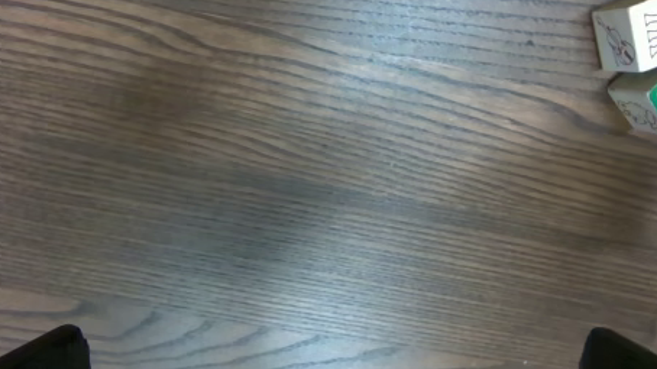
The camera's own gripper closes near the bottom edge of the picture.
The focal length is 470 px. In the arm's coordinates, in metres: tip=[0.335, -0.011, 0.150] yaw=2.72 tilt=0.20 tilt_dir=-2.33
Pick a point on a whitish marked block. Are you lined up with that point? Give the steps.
Whitish marked block: at (646, 26)
Going straight down, the gripper lands at: (305, 172)
Gap right in the image ≈ 0.151 m
Gap up in the image ≈ 0.074 m
Image right, in the arm's axes = (cos(yaw), sin(yaw)) = (cos(2.72), sin(2.72)) = (-0.912, 0.409)
Image up, in the arm's axes = (-sin(yaw), cos(yaw)) = (-0.409, -0.912)
Move = gap right × image right + gap up × image up = 0.151 × (-0.912, 0.409) + 0.074 × (-0.409, -0.912) = (-0.168, -0.006) m
Goal = tip + move = (0.335, -0.011) + (-0.168, -0.006) = (0.167, -0.017) m
Length of the move = √((-0.168)² + (-0.006)²) = 0.168 m
Lined up (within 0.02 m)? 0.168 ≥ 0.02, so no
